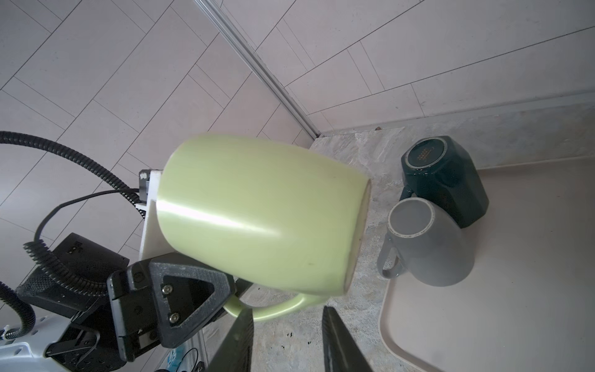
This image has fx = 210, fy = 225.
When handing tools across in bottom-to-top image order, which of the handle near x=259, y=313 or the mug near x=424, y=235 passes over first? the handle
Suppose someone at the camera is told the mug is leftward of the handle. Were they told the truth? no
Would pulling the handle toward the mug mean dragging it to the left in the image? no
